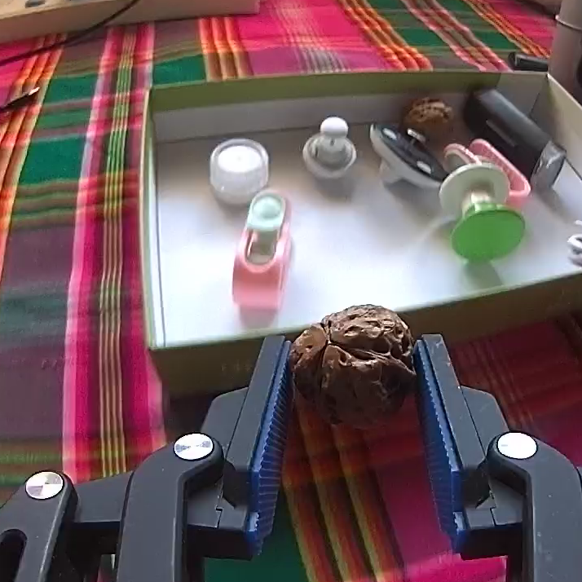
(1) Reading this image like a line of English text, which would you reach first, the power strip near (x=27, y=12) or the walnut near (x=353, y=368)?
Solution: The power strip.
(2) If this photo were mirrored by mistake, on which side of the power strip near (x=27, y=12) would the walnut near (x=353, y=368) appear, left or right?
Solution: Left.
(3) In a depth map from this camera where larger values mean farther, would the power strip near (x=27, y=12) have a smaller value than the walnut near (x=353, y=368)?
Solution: No.
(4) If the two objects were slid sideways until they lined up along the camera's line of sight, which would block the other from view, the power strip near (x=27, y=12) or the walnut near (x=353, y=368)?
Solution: The walnut.
